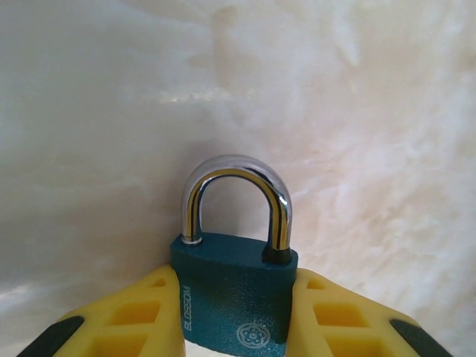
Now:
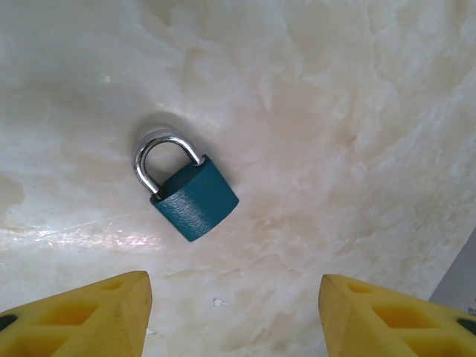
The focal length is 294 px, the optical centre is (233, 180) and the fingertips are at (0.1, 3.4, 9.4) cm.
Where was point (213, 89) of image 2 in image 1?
[268, 65]
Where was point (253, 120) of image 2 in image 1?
[338, 88]
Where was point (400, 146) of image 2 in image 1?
out of view
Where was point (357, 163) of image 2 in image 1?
out of view
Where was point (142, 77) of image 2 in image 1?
[158, 92]
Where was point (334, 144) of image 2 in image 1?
[452, 75]
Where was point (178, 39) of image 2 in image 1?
[193, 4]
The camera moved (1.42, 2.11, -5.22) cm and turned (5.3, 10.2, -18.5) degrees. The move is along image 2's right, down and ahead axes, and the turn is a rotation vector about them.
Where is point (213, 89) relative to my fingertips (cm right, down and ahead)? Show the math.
Match in image 1: (268, 65)
Lens distortion: small
Corrected for the turn = (268, 65) rotated by (-5.3, -10.2, 18.5) degrees = (245, 104)
Disparity in x = 245 - 213 = 32 px
Pixels from centre = 245 - 233 = 12 px
Depth = (focal length * move right - pixels from centre * move ahead) / disparity = (294 * 1.42 - 12 * (-5.22)) / 32 = (417.48 - (-62.64)) / 32 = 480.12 / 32 = 15.0 cm
Right of the camera = (x - centre x) * depth / focal length = (213 - 233) * 15.0 / 294 = -1.0 cm
Down from the camera = (y - centre y) * depth / focal length = (89 - 180) * 15.0 / 294 = -4.6 cm
Offset = (right, down, depth) - fingertips = (-1.0, -4.6, 15.0) - (0.1, 3.4, 9.4) = (-1.1, -8.0, 5.6) cm
Would the fingertips close on that exact spot? no
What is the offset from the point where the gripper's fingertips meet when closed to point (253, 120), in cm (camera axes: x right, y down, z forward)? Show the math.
Match in image 1: (338, 88)
Lens distortion: small
Corrected for the turn = (338, 88) rotated by (-5.3, -10.2, 18.5) degrees = (299, 148)
Disparity in x = 299 - 253 = 46 px
Pixels from centre = 299 - 233 = 66 px
Depth = (focal length * move right - pixels from centre * move ahead) / disparity = (294 * 1.42 - 66 * (-5.22)) / 46 = (417.48 - (-344.52)) / 46 = 762 / 46 = 16.6 cm
Right of the camera = (x - centre x) * depth / focal length = (253 - 233) * 16.6 / 294 = 1.1 cm
Down from the camera = (y - centre y) * depth / focal length = (120 - 180) * 16.6 / 294 = -3.4 cm
Offset = (right, down, depth) - fingertips = (1.1, -3.4, 16.6) - (0.1, 3.4, 9.4) = (1.0, -6.8, 7.2) cm
Would the fingertips close on that exact spot? no
